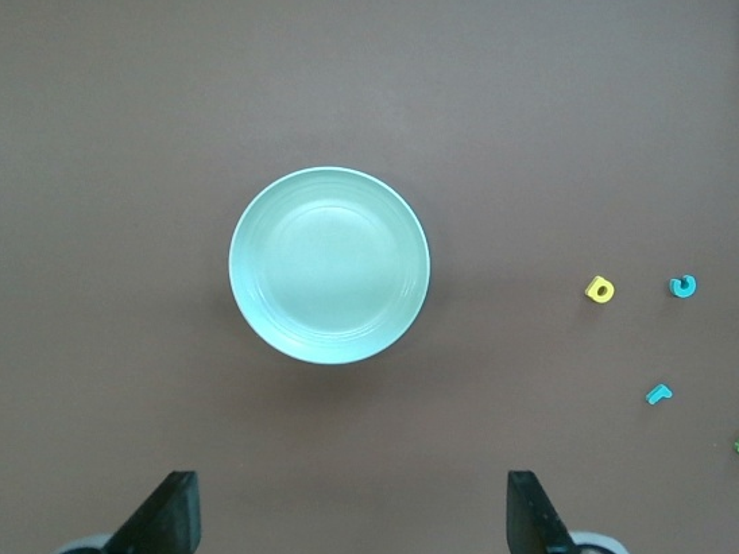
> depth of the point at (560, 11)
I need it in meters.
It's about 0.506 m away.
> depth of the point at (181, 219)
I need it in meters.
It's about 0.534 m away.
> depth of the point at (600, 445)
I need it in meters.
It's about 0.577 m away.
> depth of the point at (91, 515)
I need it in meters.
It's about 0.585 m away.
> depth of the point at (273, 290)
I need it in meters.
It's about 0.541 m away.
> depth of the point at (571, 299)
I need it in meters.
It's about 0.550 m away.
